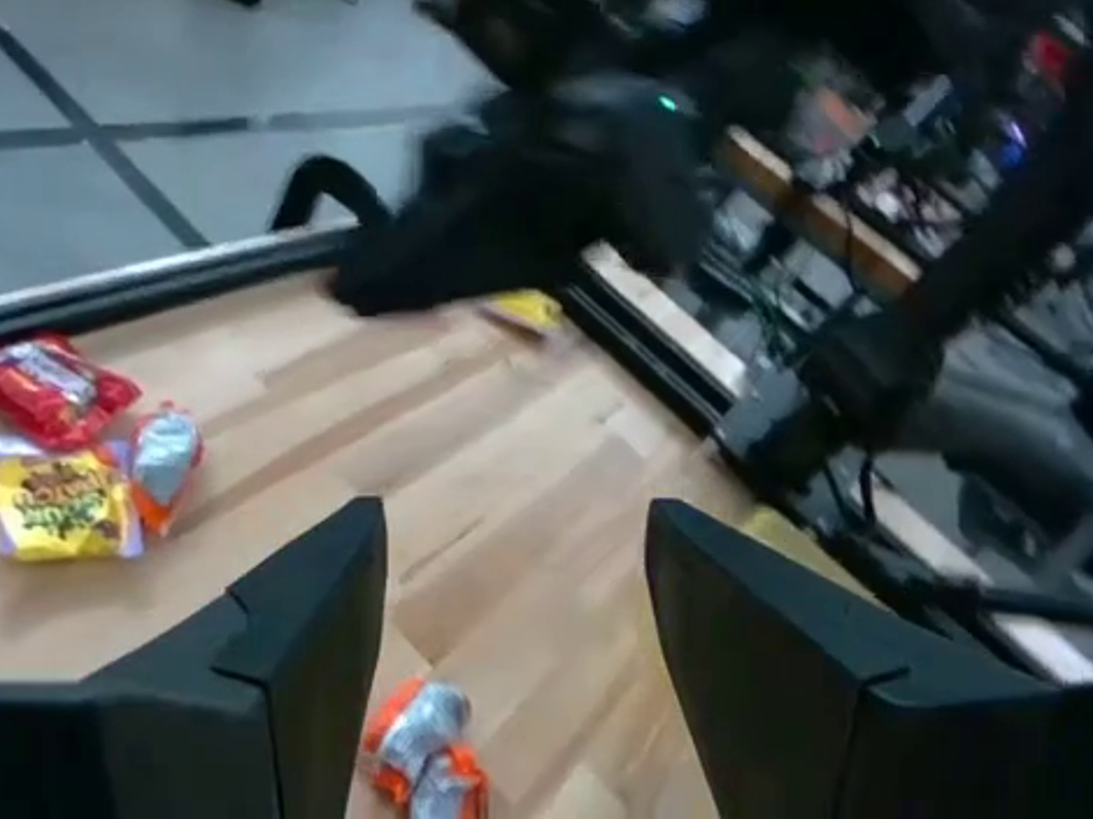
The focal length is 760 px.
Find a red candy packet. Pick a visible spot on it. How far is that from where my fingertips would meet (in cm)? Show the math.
Where the fingertips would meet: at (525, 538), depth ≈ 11.0 cm
Red candy packet: at (49, 389), depth ≈ 38.2 cm
Forward = object depth - fingertip depth = 38.2 - 11.0 = 27.2 cm
Right of the fingertips ≈ -21.7 cm
Down from the fingertips ≈ -2.8 cm
Total distance = √(forward² + right² + down²) = √(27.2² + (-21.7)² + (-2.8)²) = 34.9 cm
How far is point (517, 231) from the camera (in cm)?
24.2
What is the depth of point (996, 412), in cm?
183.8
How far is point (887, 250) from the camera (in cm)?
150.5
